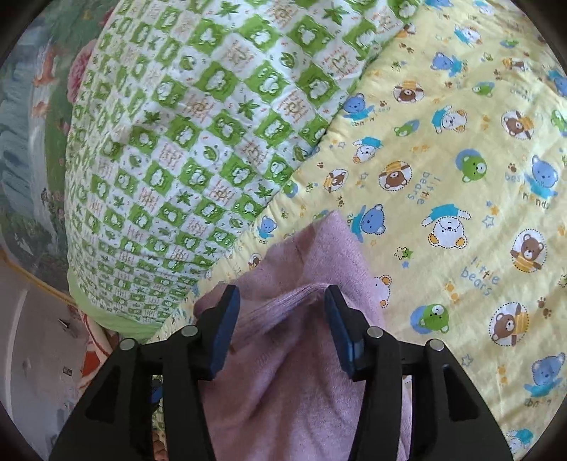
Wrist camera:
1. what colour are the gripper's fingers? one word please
black
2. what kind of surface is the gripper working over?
it's over what looks like a bed covered with a cartoon-print sheet.
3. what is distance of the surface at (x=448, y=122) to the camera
13.2 centimeters
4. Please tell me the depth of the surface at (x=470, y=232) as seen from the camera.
11.3 centimeters
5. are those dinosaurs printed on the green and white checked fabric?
no, they look like penguins
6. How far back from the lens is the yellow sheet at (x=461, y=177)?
12.1 centimeters
